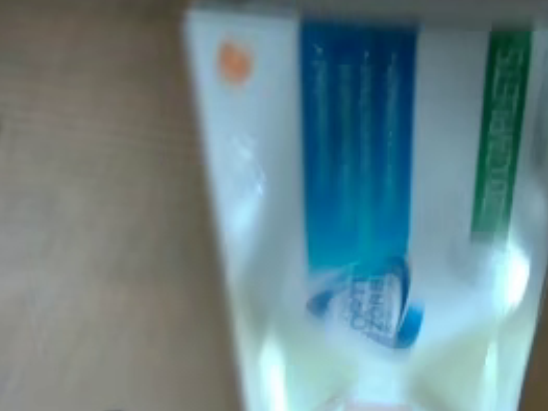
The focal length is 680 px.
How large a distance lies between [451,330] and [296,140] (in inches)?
1.48

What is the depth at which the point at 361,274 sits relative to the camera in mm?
96

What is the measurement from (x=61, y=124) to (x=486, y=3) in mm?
82

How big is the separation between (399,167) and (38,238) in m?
0.088

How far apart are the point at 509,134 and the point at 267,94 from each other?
0.030 m

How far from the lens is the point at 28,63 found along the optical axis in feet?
0.417

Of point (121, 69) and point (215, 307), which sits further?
point (215, 307)

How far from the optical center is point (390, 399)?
0.358 ft

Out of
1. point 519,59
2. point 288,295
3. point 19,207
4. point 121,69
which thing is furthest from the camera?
point 19,207

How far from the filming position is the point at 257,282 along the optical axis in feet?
0.336

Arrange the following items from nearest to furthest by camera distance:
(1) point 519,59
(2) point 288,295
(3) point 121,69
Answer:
(1) point 519,59
(2) point 288,295
(3) point 121,69

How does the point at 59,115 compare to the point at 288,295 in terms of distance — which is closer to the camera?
the point at 288,295

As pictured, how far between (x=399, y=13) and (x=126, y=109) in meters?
0.063

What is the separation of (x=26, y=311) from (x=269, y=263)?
0.081 m

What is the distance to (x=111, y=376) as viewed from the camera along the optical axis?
166mm

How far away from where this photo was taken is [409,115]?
0.268ft

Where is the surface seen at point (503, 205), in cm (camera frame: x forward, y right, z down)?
(8.6, 3.0, 0.0)

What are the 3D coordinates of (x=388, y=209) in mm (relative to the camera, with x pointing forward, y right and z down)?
(89, 15, 1)

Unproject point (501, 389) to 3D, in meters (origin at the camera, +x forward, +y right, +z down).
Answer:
(0.105, 0.037, 0.030)

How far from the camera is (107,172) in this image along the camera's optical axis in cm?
13.5

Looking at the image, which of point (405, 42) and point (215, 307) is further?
point (215, 307)

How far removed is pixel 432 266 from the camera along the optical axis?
0.093 meters

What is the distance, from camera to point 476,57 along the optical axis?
7.7 cm
